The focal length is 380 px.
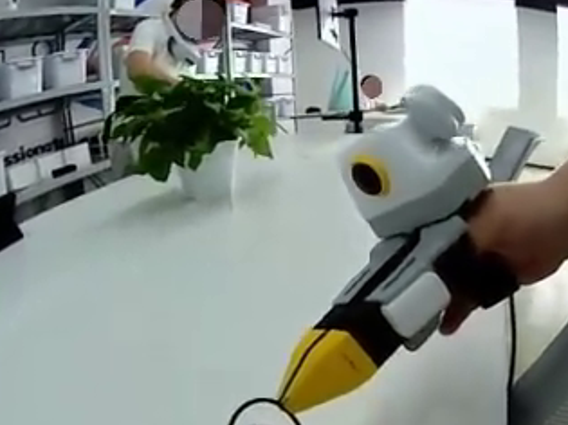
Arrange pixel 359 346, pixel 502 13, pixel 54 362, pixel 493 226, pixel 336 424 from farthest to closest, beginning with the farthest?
pixel 502 13, pixel 54 362, pixel 336 424, pixel 493 226, pixel 359 346

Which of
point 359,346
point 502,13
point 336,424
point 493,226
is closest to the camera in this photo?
point 359,346

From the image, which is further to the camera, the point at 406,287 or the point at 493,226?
the point at 493,226

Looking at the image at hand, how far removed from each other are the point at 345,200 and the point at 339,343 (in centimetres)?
60.4

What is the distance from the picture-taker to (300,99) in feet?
18.81

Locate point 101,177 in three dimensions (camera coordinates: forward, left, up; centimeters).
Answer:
(269.6, 139.5, 32.0)

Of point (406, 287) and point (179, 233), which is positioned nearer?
point (406, 287)

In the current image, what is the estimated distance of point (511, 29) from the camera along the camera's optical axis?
13.753ft

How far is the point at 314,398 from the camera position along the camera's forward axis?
0.539 feet

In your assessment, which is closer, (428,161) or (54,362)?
(428,161)

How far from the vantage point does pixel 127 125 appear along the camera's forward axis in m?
0.77

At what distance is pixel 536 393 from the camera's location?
0.715 ft

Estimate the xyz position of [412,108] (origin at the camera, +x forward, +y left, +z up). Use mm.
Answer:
(202, -70, 61)

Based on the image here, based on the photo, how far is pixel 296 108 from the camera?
5596mm

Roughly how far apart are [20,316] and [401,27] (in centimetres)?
574.6

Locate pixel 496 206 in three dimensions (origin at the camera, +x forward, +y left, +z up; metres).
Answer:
(0.197, -0.122, 0.008)

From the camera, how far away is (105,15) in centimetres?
216.5

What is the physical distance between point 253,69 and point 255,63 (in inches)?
2.64

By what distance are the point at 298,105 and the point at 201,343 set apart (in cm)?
569.9

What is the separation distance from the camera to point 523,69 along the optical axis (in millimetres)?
4239

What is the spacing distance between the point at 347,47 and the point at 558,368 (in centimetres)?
563.5

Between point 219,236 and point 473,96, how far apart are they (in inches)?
202.66

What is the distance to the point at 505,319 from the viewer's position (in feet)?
1.08
